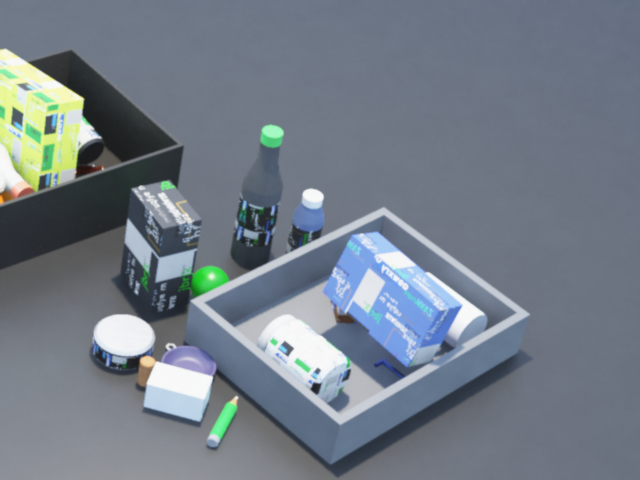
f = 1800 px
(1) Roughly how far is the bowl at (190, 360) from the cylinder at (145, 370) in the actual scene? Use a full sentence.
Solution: Going straight from the bowl at (190, 360) to the cylinder at (145, 370) covers 0.3 feet.
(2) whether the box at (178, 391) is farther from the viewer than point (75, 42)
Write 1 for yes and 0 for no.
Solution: 0
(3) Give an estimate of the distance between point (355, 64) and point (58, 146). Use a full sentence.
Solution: From point (355, 64) to point (58, 146) it is 2.5 feet.
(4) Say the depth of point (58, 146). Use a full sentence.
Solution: The range from the camera to point (58, 146) is 8.7 feet.
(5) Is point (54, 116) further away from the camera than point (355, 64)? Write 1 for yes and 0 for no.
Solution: 0
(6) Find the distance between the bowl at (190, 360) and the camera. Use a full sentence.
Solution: From the lens, the bowl at (190, 360) is about 8.3 feet away.
